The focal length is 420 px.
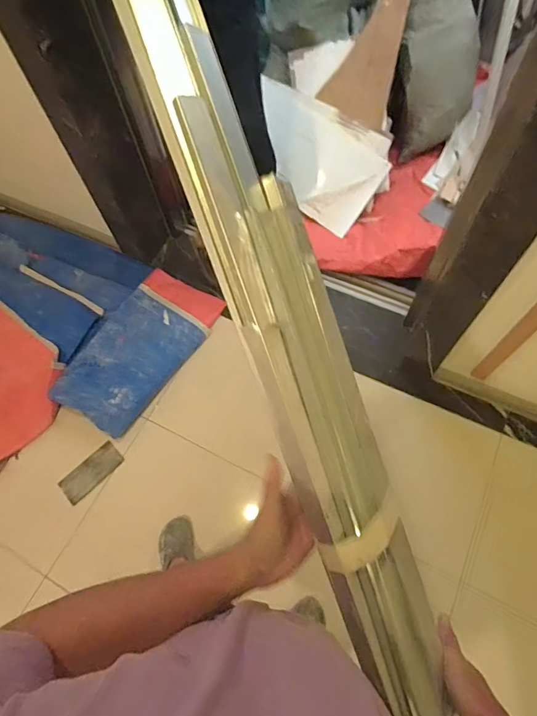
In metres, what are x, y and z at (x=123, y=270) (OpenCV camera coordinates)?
(-0.652, -0.395, 1.869)

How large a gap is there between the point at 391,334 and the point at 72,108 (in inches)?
56.36

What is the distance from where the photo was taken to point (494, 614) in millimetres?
1445

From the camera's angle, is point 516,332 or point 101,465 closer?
point 516,332

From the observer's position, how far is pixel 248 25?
120.9 centimetres

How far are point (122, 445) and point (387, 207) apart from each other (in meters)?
1.60

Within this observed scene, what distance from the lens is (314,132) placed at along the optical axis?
191.6 centimetres

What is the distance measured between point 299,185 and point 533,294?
1.36m

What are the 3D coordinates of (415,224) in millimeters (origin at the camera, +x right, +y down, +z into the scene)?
(709, -643, 2007)

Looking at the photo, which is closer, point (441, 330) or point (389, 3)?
point (441, 330)

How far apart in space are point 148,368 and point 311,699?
145.1 centimetres

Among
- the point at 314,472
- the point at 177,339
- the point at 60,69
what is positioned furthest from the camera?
the point at 177,339

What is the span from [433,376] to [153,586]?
1.36m

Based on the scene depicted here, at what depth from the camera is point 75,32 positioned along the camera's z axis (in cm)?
127.4

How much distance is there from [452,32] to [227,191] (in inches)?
76.50

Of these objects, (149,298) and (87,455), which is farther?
(149,298)

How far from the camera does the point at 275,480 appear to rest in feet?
1.65

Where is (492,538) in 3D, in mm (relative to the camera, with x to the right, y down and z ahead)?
(773, 622, 1431)

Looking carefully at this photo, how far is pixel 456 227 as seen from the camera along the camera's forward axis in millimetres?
1122

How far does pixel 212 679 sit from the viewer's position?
27.2 cm

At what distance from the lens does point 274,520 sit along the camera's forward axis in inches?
19.51

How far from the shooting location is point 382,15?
1680 mm

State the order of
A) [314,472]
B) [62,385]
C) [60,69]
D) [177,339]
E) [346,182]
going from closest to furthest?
[314,472] < [60,69] < [62,385] < [177,339] < [346,182]
